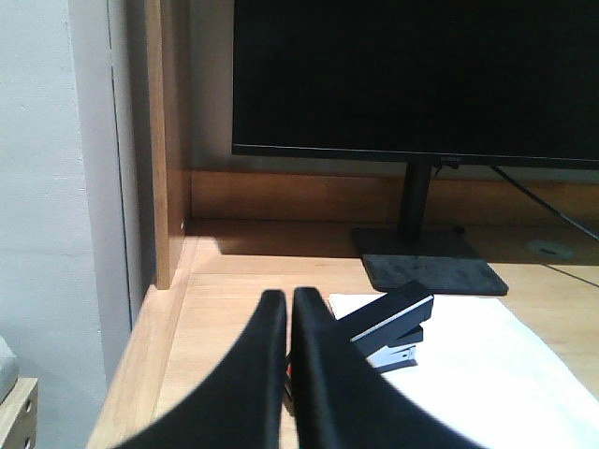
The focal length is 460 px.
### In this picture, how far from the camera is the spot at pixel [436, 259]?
About 0.646 metres.

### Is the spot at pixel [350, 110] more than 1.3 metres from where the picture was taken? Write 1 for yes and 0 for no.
0

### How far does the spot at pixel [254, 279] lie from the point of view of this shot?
About 0.587 metres.

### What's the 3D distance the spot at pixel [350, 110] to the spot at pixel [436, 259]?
About 0.254 metres.

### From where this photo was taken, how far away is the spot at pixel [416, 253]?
About 0.658 metres.

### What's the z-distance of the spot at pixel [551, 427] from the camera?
About 0.382 metres.

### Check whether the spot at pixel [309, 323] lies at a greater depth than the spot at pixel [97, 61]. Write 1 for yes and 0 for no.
0

